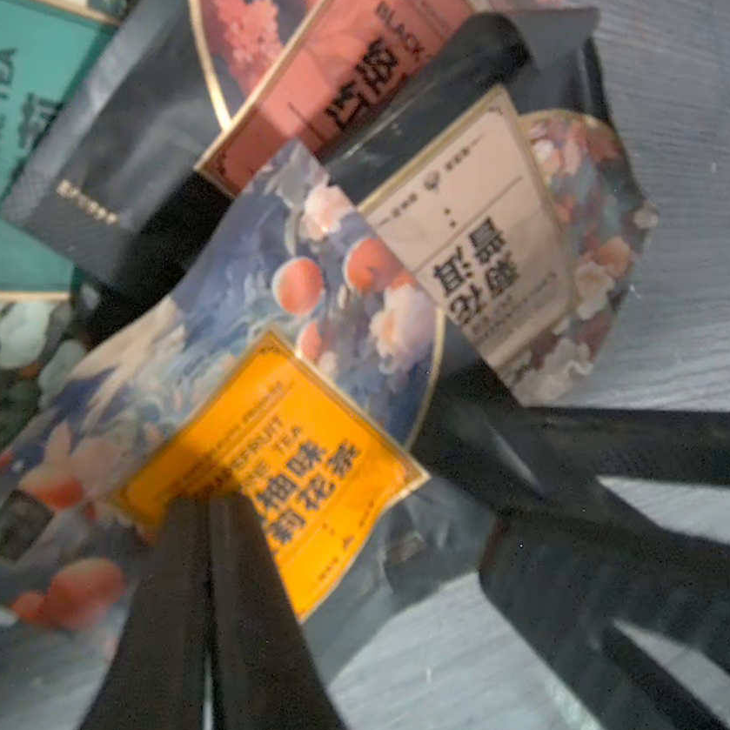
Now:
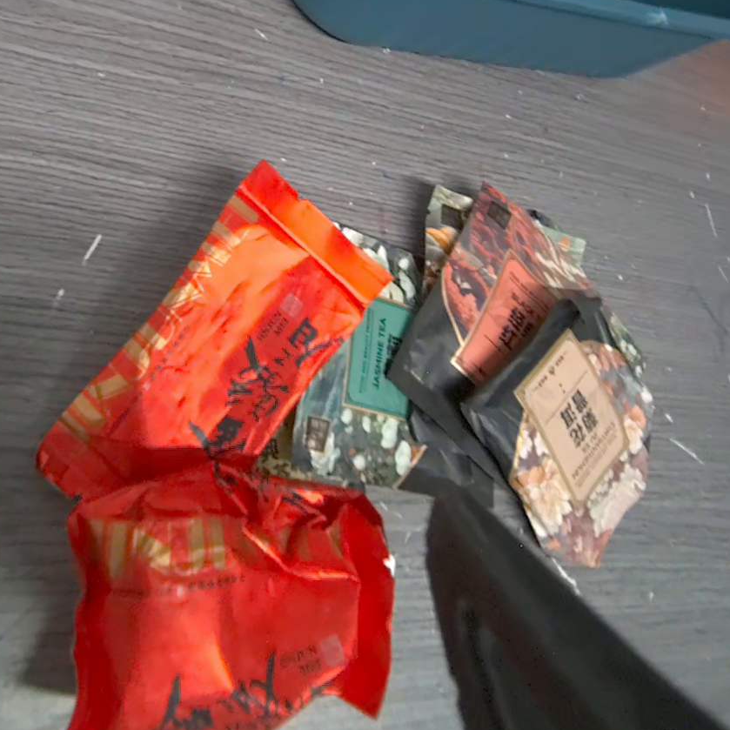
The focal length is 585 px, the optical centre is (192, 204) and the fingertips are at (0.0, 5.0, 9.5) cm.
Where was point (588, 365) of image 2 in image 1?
[528, 164]
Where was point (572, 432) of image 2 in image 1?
[455, 302]
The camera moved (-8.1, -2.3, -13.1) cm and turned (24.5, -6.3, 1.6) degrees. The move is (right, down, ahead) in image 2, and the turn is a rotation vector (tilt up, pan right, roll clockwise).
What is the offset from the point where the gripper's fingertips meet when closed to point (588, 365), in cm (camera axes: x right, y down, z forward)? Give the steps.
Match in image 1: (528, 164)
Lens distortion: small, but non-square pixels can throw off triangulation
Estimated depth ≈ 21.5 cm
Right of the camera ≈ 14.5 cm
Down from the camera ≈ 5.5 cm
Offset = (right, down, depth) − fingertips = (14.5, 5.5, 21.5) − (0.0, 5.0, 9.5) = (14.5, 0.5, 12.0) cm
Between the fingers? no
